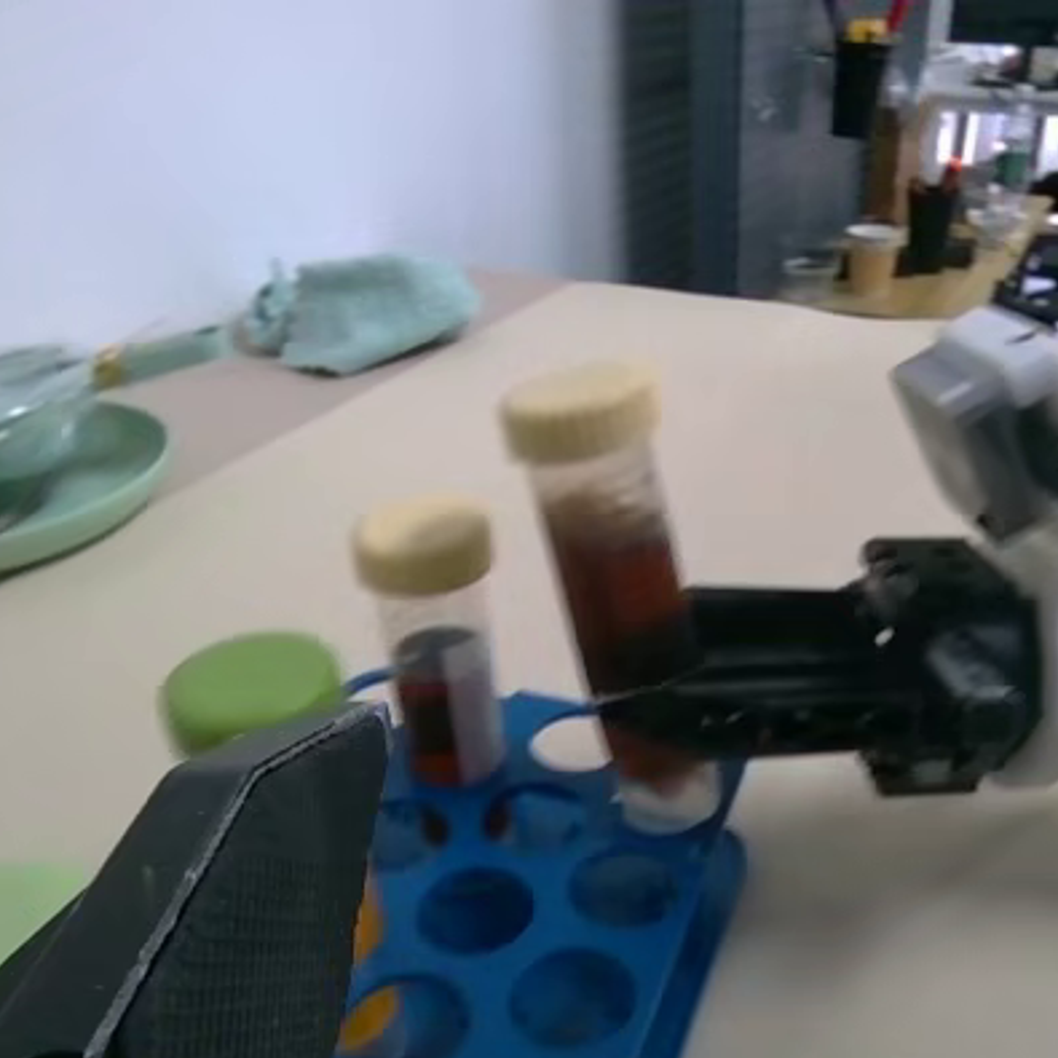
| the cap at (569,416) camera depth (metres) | 0.21 |
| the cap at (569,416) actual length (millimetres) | 32 |
